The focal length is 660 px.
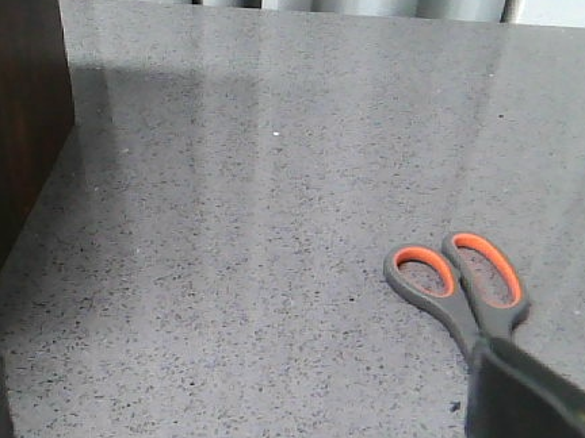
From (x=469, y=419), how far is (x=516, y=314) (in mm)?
281

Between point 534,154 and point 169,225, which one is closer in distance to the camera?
point 169,225

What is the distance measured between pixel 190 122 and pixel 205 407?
0.869 ft

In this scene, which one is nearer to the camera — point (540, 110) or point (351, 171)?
point (351, 171)

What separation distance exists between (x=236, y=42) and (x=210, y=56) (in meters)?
0.039

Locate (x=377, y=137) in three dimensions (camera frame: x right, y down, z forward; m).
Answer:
(0.066, -0.065, 0.528)

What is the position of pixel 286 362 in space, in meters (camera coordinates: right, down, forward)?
(-0.003, 0.076, 0.352)

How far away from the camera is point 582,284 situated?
41.7 cm

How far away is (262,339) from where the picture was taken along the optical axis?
363 mm

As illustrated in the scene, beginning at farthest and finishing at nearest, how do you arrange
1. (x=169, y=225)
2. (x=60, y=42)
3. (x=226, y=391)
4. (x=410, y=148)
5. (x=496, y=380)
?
(x=410, y=148) > (x=60, y=42) > (x=169, y=225) > (x=226, y=391) > (x=496, y=380)

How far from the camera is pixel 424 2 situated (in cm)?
73.1

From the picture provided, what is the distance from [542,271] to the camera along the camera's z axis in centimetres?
42.4

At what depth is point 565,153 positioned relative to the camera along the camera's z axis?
1.731ft

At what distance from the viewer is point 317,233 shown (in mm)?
434

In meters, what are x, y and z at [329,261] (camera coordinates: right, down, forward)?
(0.023, 0.026, 0.414)

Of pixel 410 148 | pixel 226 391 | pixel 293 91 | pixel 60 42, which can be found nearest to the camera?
pixel 226 391

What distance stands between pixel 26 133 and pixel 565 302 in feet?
1.122

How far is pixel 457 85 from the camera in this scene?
60.1 cm

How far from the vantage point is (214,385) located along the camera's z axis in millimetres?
337

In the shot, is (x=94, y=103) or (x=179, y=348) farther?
(x=94, y=103)

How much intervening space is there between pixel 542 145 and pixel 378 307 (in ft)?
0.760

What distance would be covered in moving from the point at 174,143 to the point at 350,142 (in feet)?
0.447

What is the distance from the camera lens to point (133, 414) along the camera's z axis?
32.0 cm
